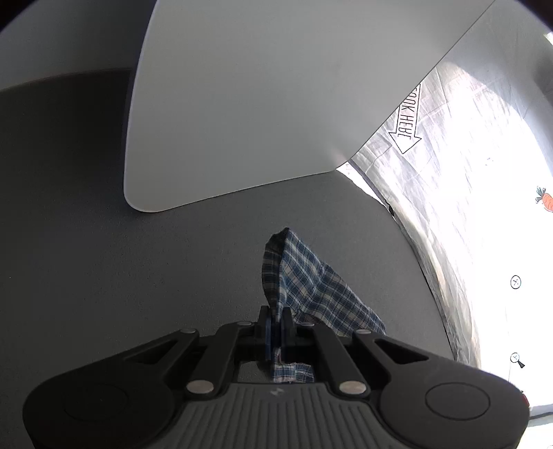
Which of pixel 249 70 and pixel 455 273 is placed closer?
pixel 249 70

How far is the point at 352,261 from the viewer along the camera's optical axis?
366 mm

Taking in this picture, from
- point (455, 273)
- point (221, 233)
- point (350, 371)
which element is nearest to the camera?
point (350, 371)

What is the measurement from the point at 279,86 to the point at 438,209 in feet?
1.331

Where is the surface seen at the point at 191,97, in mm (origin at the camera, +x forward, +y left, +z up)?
(155, 59, 109)

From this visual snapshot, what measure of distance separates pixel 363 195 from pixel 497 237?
0.931 feet

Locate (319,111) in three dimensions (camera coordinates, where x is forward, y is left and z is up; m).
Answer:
(0.252, -0.046, 0.151)

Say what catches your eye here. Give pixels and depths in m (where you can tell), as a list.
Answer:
- white board [259,104]: 0.197 m
- cuff [304,283]

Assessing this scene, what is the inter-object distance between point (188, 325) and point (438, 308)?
1.617ft

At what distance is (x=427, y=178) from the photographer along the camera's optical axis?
0.427 meters

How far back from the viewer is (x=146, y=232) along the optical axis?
0.224 meters

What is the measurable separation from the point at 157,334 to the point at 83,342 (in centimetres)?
6.7

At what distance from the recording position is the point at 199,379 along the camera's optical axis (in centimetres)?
6.4

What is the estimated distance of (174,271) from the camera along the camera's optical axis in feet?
0.742

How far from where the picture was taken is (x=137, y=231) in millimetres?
220

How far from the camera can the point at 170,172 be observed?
0.687 ft

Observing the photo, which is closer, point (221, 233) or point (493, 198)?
point (221, 233)

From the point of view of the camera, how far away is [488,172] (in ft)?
1.126
